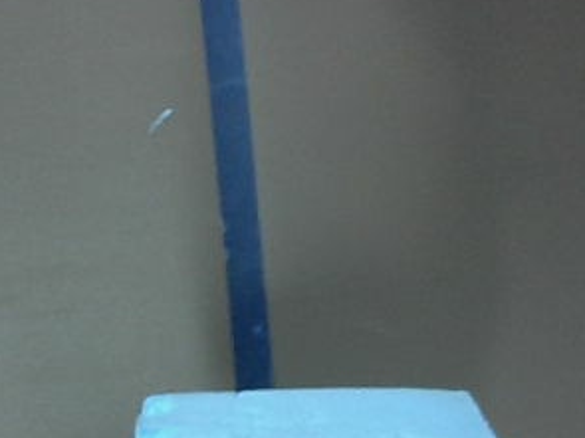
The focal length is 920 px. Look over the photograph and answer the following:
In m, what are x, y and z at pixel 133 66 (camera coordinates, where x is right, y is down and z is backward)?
(-0.040, -0.039, -0.235)

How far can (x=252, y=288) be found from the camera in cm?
23.8

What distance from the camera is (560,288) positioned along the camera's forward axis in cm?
24.3

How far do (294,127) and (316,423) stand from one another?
103 millimetres

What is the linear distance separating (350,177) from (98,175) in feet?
0.212

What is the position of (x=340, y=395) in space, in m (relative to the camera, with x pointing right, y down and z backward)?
(0.009, 0.032, -0.164)

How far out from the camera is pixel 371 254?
0.240 meters

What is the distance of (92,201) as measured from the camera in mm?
235

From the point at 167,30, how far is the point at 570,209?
0.371ft

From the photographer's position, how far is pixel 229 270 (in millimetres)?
237

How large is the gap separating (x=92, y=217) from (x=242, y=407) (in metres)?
0.094

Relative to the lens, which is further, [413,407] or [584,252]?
[584,252]

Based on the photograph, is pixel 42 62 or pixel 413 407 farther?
pixel 42 62

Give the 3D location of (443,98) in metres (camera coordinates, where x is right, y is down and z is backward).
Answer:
(0.038, -0.031, -0.240)

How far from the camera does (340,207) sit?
0.239 m

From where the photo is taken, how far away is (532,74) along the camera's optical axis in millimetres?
241

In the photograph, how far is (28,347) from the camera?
235 mm

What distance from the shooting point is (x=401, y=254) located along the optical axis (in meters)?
0.240

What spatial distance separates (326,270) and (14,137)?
0.087 m

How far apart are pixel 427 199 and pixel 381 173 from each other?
0.045 ft
